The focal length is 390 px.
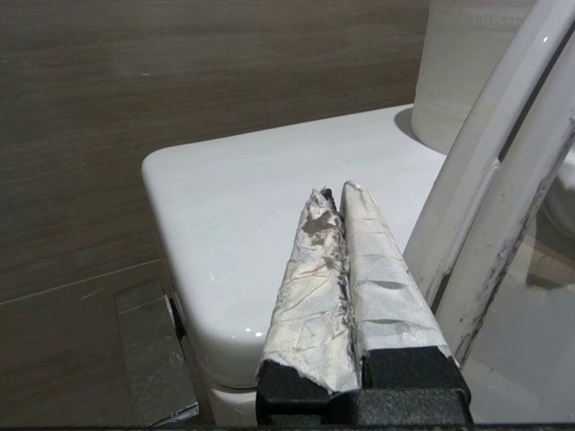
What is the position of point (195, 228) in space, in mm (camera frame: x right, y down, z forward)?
(-45, 6, 196)

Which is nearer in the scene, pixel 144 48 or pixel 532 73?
pixel 532 73

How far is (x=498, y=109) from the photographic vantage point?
107 millimetres

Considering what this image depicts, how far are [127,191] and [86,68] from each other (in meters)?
0.12

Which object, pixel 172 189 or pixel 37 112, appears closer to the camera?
pixel 172 189

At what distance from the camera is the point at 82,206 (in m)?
0.40

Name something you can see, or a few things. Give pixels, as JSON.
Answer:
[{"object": "white cistern lid", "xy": [253, 192]}]

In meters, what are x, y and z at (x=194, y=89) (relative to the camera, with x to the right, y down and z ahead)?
(-0.088, -0.121, 0.385)

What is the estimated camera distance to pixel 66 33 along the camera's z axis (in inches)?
12.83

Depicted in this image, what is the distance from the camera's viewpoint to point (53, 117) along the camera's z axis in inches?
13.81

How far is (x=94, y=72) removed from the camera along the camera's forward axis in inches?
13.58

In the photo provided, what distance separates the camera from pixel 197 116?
397mm

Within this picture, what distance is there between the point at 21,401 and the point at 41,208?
0.27m

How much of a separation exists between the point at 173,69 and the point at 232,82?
59mm

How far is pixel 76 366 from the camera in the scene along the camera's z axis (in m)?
0.49

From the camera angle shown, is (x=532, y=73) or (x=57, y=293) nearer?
(x=532, y=73)

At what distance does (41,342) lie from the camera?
18.07 inches
